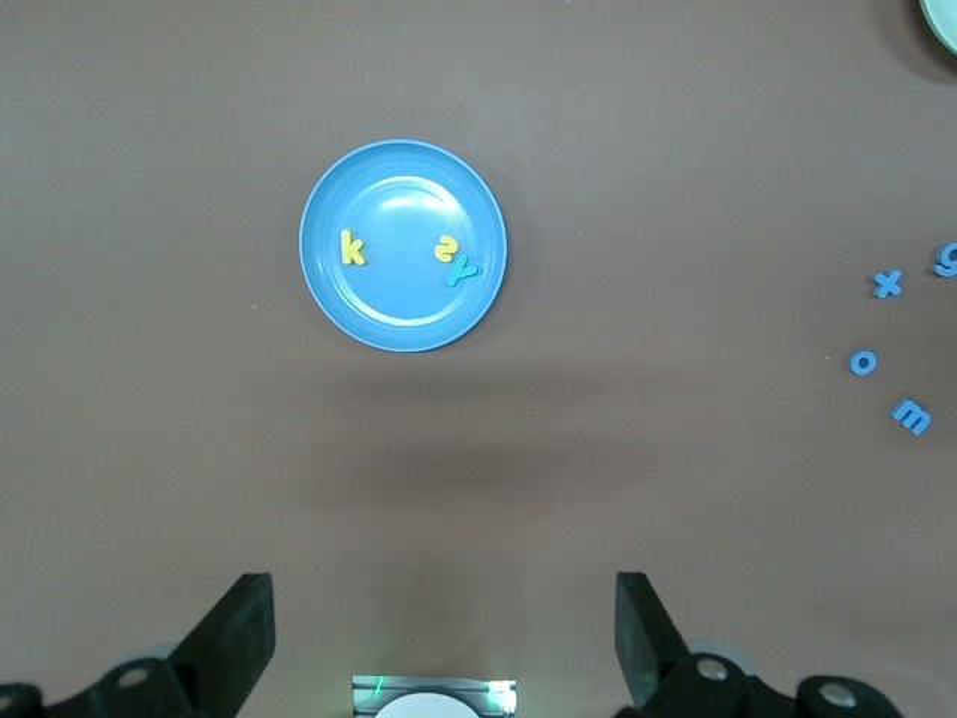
The blue plate at (404, 250) is located 0.445 meters from the end effector's fingertips.
